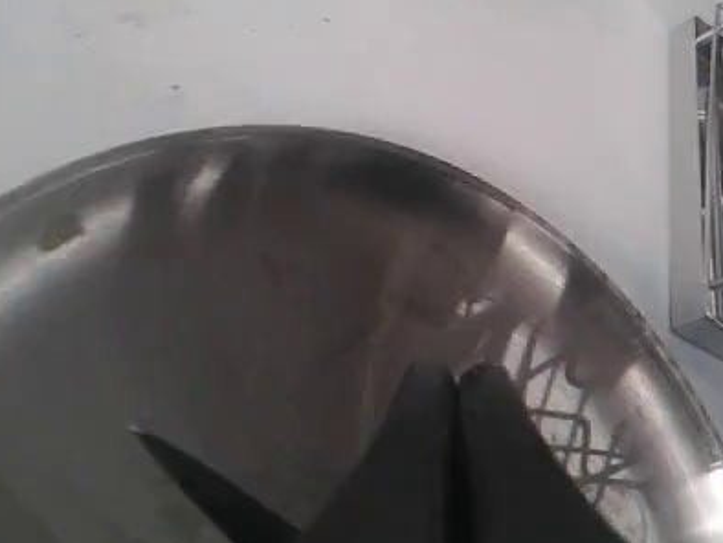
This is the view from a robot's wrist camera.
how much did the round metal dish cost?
can't tell from the photo
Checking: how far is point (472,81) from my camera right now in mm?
About 311 mm.
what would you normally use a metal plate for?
serving or holding food
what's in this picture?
a shiny round metal dish sits on a white surface, with dark pointed gripper fingers in front of it and part of a metal rack at the right edge.
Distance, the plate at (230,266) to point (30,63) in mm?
The distance is about 69 mm.
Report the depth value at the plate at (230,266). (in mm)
The depth is 236 mm.
